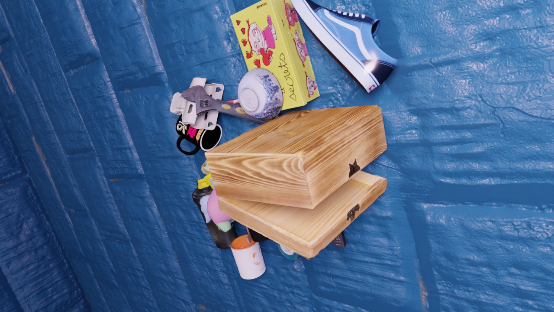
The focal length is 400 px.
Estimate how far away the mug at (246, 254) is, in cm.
117.7
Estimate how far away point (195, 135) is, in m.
1.051
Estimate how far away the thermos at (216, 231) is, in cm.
119.8
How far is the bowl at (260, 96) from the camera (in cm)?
83.6
